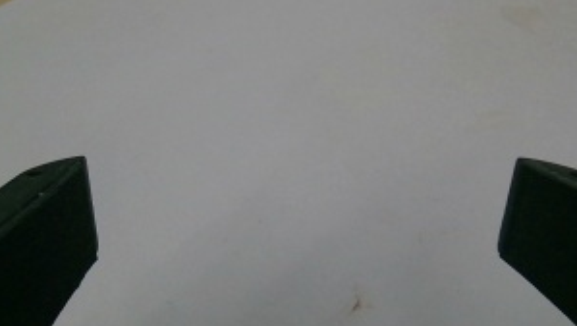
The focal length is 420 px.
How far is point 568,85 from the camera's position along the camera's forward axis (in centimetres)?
21.5

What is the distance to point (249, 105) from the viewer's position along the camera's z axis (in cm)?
23.5

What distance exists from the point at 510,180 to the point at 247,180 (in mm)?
118

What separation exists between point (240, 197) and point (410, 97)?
0.340ft

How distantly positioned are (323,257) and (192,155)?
3.50 inches

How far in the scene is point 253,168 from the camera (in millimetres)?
207

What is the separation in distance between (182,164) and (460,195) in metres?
0.133

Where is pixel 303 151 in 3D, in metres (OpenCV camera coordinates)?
(0.007, -0.006, 0.210)

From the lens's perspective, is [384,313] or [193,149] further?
[193,149]

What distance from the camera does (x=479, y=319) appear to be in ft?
0.504

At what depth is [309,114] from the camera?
0.225 meters

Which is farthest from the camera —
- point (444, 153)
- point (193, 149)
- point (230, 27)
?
point (230, 27)

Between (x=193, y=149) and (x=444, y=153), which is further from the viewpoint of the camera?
(x=193, y=149)

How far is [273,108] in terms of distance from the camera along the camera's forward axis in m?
0.231

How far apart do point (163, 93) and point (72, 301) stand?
12.8 cm

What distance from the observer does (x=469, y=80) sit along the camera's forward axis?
0.226 meters

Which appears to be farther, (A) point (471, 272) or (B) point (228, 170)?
(B) point (228, 170)

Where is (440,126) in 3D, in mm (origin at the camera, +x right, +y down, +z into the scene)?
(74, -18, 209)

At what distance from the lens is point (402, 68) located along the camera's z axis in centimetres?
23.8

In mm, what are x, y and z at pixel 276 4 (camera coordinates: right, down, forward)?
(-8, -110, 293)

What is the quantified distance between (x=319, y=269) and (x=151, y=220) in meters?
0.083

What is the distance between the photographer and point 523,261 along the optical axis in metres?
0.092

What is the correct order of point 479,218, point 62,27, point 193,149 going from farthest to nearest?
point 62,27 > point 193,149 > point 479,218
